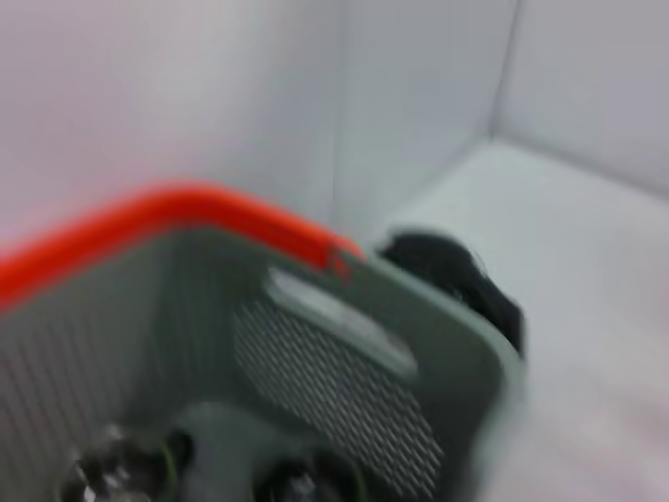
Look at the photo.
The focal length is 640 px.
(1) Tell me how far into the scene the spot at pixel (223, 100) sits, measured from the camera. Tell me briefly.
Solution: The distance between the lens and the spot at pixel (223, 100) is 43.3 centimeters.
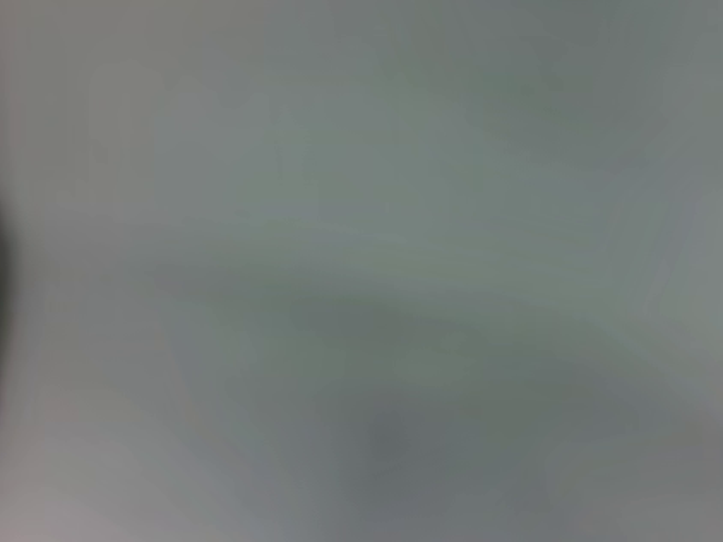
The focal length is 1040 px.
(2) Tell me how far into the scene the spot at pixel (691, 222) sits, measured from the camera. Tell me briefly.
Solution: The distance between the lens and the spot at pixel (691, 222) is 21.3 centimeters.
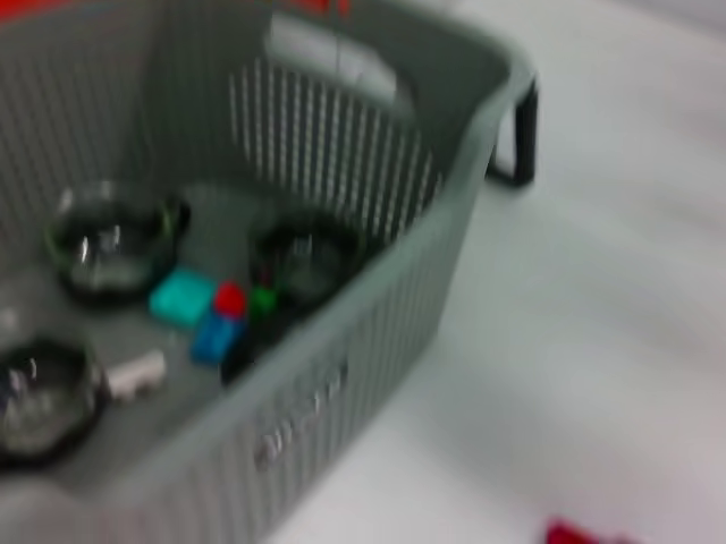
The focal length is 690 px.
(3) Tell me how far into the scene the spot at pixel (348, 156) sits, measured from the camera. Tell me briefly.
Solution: The distance between the lens and the spot at pixel (348, 156) is 43.8 centimeters.
